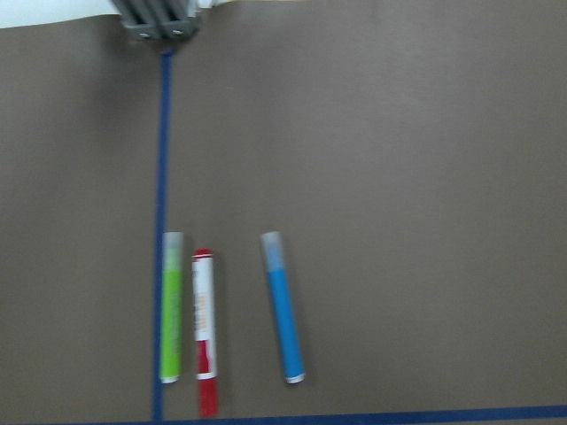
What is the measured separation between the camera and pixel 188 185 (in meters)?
0.38

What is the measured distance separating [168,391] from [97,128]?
0.820 feet

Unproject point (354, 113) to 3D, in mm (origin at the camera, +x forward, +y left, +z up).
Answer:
(376, -65, 90)

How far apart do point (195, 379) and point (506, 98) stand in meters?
0.37

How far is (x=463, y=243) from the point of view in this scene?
0.36m

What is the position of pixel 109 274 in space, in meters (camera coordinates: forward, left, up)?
(0.371, 0.158, -0.057)

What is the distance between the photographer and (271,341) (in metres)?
0.36

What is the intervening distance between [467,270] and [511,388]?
0.338 feet

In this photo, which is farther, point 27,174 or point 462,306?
point 27,174

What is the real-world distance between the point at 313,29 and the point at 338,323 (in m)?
0.27

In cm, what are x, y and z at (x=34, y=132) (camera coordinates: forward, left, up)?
(39.1, 23.9, 7.6)

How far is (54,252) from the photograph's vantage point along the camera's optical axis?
1.234ft

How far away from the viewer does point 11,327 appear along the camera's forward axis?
0.37 m

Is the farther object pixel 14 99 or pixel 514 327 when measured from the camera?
pixel 14 99

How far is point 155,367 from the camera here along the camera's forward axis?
0.36 m

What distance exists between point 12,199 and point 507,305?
458 millimetres

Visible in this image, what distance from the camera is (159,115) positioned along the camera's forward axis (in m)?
0.39

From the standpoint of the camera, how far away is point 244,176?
0.38 metres

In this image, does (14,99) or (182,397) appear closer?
(182,397)

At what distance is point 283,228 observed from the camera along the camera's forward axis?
0.37 metres

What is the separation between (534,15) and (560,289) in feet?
0.82
